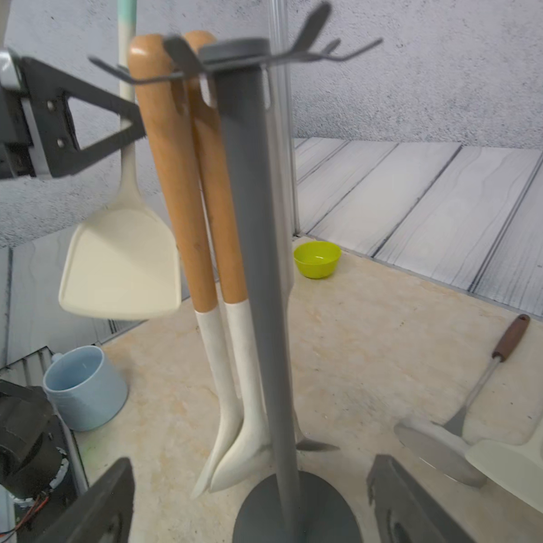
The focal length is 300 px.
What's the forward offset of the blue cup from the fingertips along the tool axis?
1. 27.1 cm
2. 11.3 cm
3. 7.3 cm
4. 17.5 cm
1

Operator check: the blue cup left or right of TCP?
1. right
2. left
2

